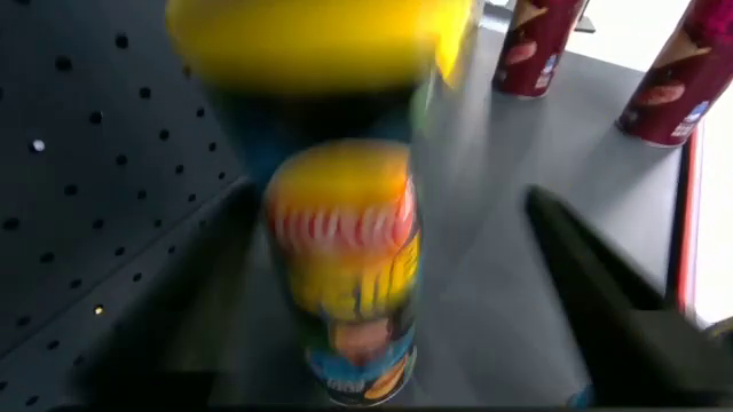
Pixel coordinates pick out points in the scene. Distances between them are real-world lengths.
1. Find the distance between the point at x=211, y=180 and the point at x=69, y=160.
about 0.086 meters
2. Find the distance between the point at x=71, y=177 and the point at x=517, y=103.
about 0.408 meters
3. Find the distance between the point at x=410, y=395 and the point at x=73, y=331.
about 0.200 meters
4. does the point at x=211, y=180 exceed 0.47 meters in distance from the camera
nope
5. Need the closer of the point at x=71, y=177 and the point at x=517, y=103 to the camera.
the point at x=71, y=177
